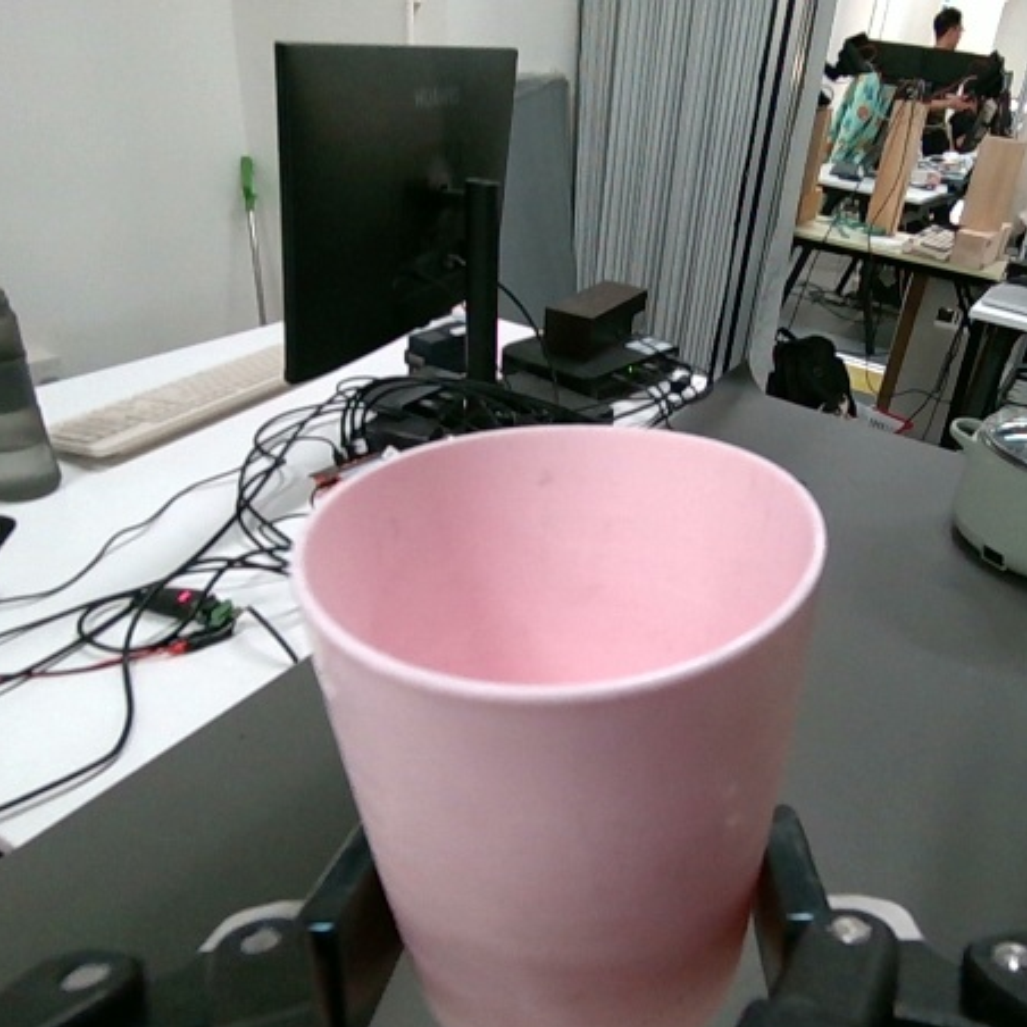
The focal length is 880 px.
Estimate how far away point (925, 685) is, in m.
0.833
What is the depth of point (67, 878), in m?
0.557
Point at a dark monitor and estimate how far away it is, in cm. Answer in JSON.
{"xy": [387, 126], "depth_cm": 91.6}
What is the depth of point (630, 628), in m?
0.155
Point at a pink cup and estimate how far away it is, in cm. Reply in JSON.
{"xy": [557, 614], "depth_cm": 15.6}
